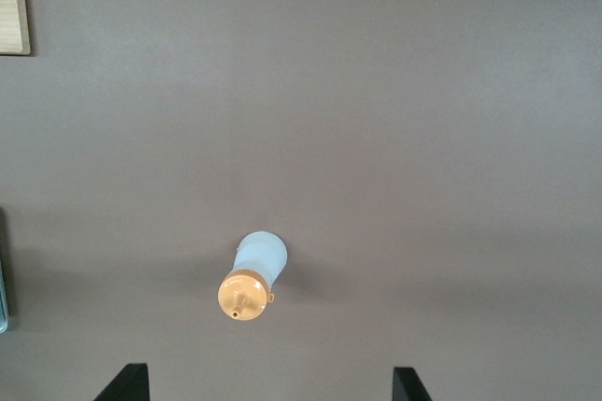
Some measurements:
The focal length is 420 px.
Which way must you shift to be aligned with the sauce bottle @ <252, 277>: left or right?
left

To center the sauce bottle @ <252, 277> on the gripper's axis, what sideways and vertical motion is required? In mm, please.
38 mm to the left / 30 mm down

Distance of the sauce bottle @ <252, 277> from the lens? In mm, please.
about 445 mm

